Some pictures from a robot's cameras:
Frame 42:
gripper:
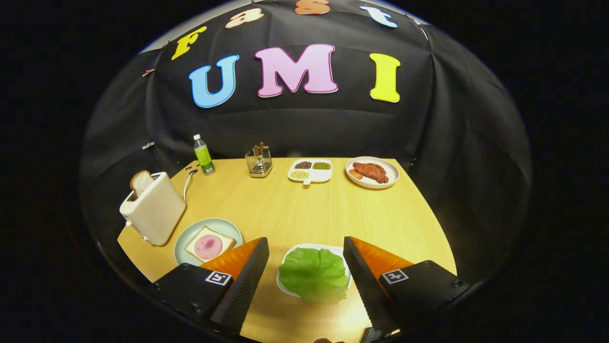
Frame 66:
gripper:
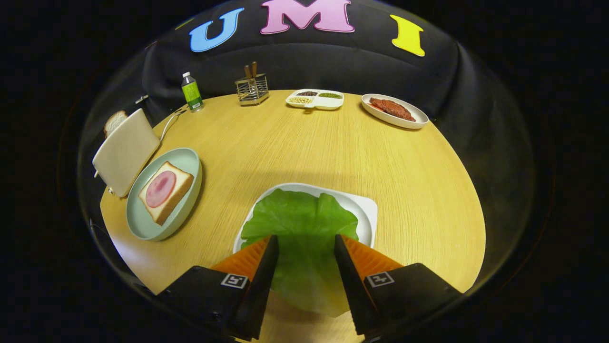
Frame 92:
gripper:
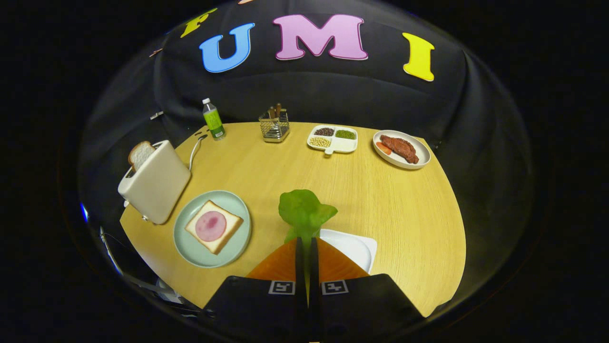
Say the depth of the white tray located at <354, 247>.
23.0 centimeters
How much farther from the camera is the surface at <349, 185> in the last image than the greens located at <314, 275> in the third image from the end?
13.1 centimeters
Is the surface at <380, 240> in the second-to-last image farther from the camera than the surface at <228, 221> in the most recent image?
no
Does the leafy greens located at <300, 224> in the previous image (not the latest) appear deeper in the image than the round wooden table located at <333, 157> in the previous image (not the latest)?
no
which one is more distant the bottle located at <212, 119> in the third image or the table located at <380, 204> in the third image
the bottle
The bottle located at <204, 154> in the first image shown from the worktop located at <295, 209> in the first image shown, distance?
51.8 centimeters
